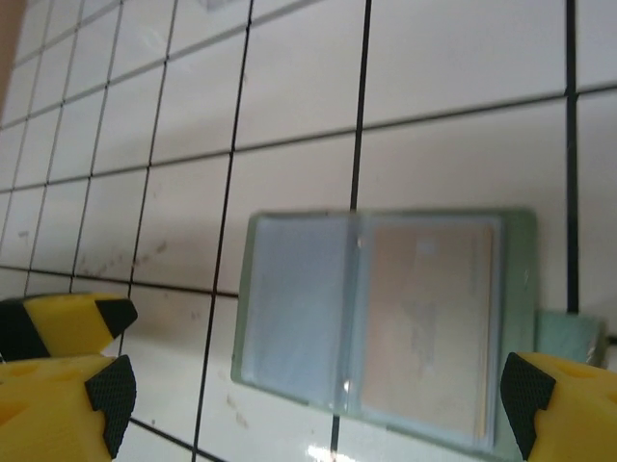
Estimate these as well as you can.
- If I draw an arrow from the gripper to the tan credit card at <424, 322>, does it point left or right?
1: right
2: left
- 1
- If someone looks at this photo as it is, which side, right or left, should they search for the tan credit card at <424, 322>?
1: right
2: left
- 1
